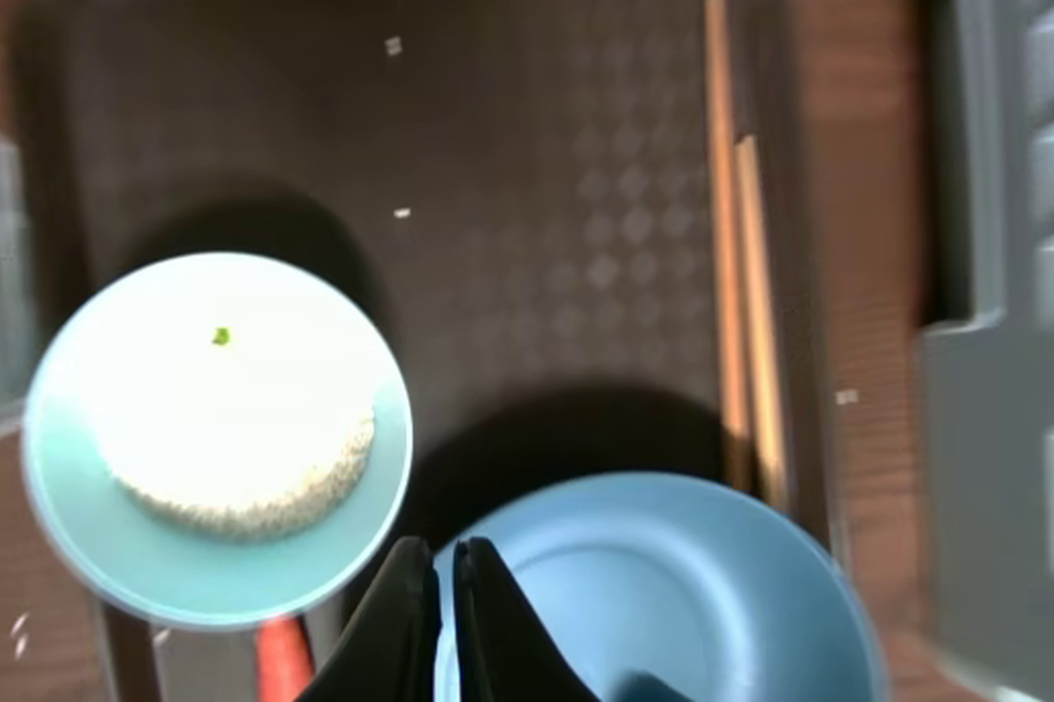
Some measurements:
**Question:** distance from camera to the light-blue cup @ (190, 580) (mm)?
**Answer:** 234

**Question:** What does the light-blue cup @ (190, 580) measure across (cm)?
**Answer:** 12.2

